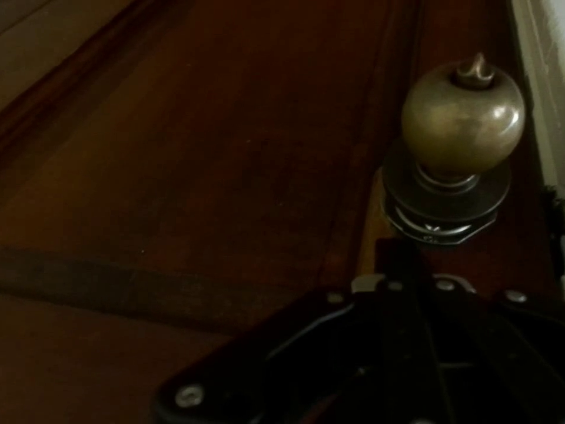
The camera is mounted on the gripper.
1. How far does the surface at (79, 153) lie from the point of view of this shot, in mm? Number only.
326
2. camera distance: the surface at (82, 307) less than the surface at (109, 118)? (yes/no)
Yes
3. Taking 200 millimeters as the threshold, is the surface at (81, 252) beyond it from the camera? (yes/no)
Yes
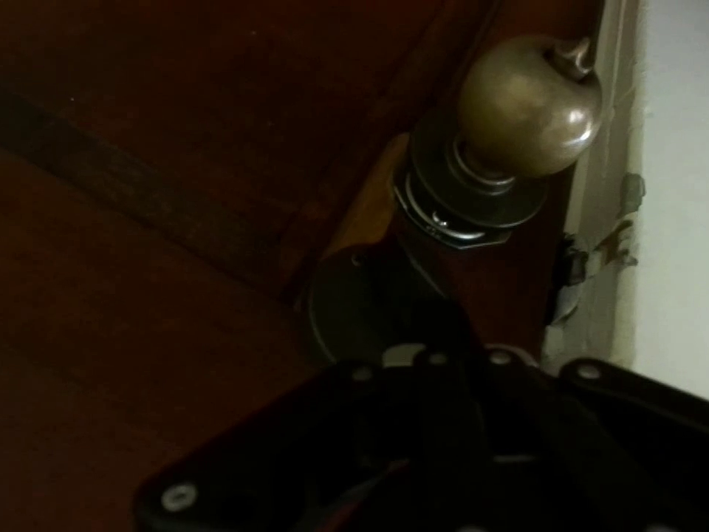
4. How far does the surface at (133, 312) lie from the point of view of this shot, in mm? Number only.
170
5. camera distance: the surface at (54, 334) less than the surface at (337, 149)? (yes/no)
Yes
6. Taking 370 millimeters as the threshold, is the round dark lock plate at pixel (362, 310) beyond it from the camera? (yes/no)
No
